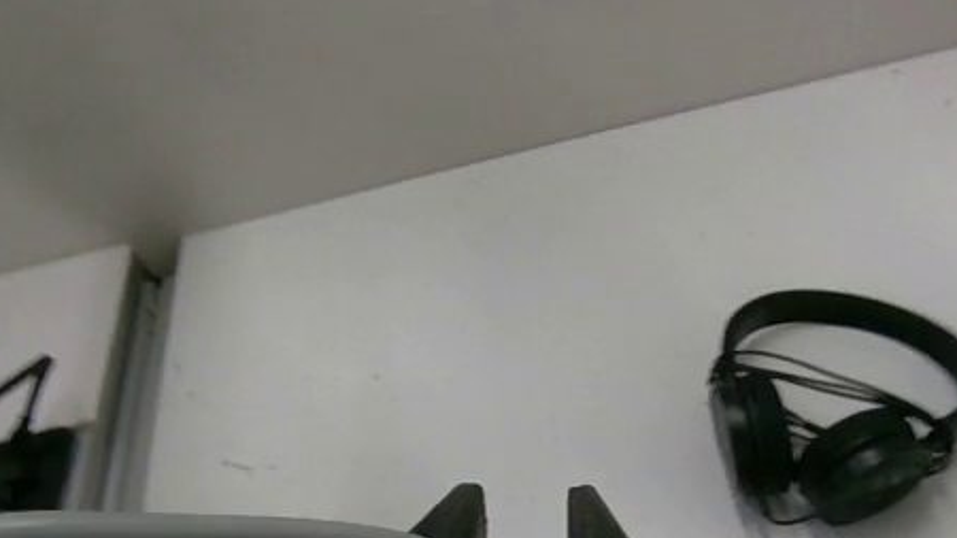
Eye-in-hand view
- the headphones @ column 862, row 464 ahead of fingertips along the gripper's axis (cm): 15.9
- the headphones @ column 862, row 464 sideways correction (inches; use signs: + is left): -6.1
